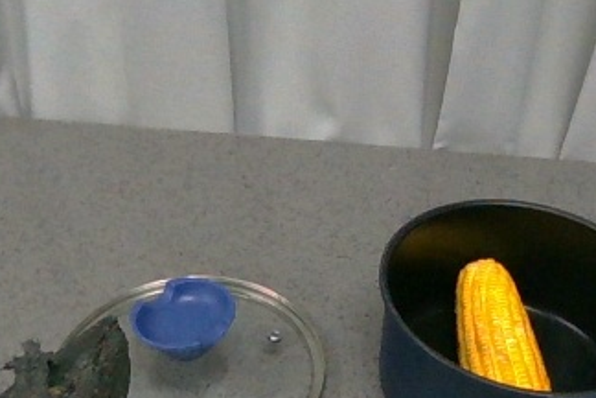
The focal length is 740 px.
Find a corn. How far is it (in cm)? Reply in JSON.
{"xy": [499, 345], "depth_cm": 40.4}
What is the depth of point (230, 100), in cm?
71.3
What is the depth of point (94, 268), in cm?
54.7
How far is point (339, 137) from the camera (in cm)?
72.6
